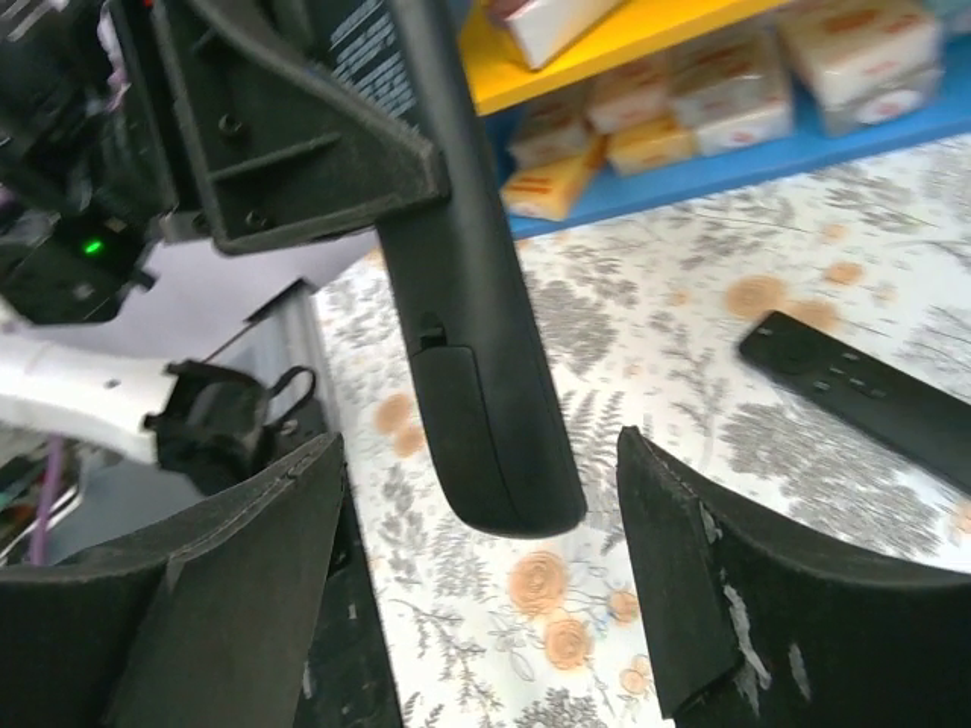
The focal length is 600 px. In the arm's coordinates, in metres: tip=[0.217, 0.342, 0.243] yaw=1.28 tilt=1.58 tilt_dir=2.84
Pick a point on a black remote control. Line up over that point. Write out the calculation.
Black remote control: at (915, 417)
Where the gripper would land: (515, 481)
Offset right in the image ≈ 0.133 m
Offset up in the image ≈ 0.095 m
Image right, in the arm's axes = (cos(yaw), sin(yaw)) = (cos(1.28), sin(1.28)) = (0.287, 0.958)
Image up, in the arm's axes = (-sin(yaw), cos(yaw)) = (-0.958, 0.287)
Move = offset right × image right + offset up × image up = 0.133 × (0.287, 0.958) + 0.095 × (-0.958, 0.287) = (-0.053, 0.155) m
Target = tip + move = (0.217, 0.342) + (-0.053, 0.155) = (0.164, 0.497) m
Length of the move = √((-0.053)² + 0.155²) = 0.164 m
Lined up already (within 0.02 m)? 0.164 ≥ 0.02, so no
